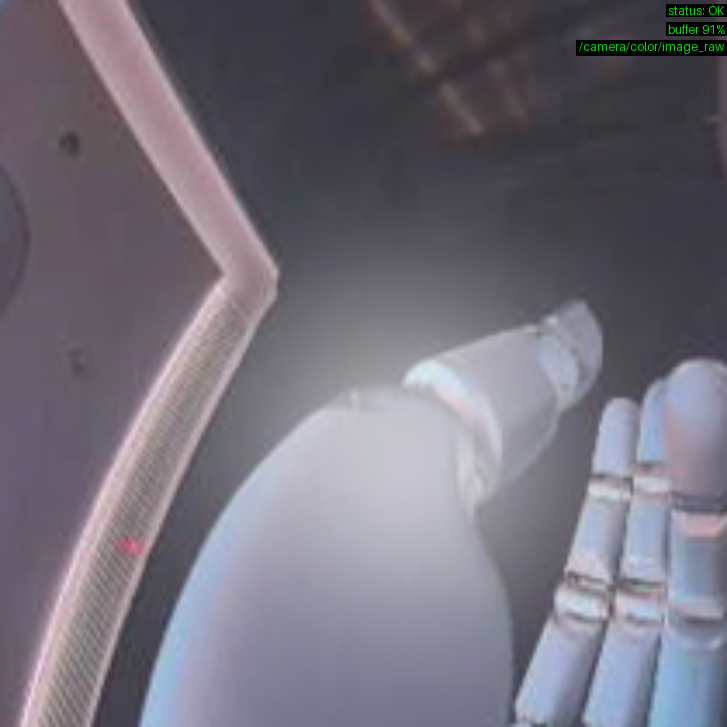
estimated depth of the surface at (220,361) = 5.8 feet.
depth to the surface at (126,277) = 5.4 feet.
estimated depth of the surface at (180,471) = 5.4 feet.
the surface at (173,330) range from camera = 5.7 feet.
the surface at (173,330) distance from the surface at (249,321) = 1.0 feet.
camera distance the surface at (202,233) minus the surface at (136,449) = 0.9 feet.
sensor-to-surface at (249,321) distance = 6.0 feet.
